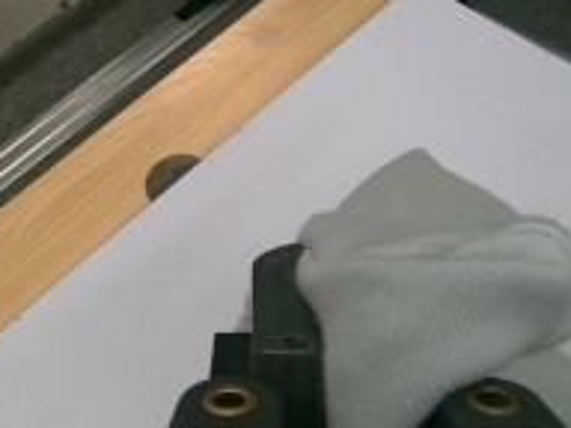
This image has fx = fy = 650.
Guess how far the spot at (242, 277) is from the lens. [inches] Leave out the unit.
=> 16.0
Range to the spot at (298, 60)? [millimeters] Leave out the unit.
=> 530
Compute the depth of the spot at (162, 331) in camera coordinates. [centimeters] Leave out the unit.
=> 39.0
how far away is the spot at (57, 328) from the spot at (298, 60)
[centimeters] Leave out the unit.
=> 28.2
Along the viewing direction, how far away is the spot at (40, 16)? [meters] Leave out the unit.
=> 1.463
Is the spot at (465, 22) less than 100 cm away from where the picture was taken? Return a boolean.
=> true
